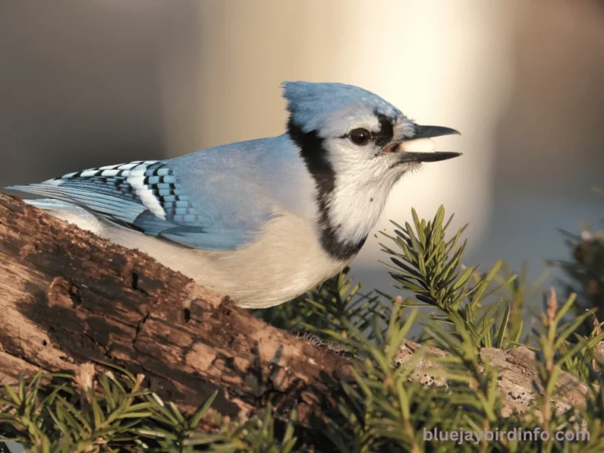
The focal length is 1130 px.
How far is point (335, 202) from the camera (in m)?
0.468
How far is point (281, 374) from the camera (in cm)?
36.2
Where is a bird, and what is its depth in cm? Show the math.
Pixel: (258, 194)
Edge pixels: (29, 204), (458, 152)
Size in pixels = √((458 − 29)² + (204 − 152)²) = 432 px
Real size ≈ 18.0 cm
Distance from the camera = focal length × real size / size in pixels = 1130 × 18.0 / 432 = 47.1 cm
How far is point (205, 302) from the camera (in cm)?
37.7
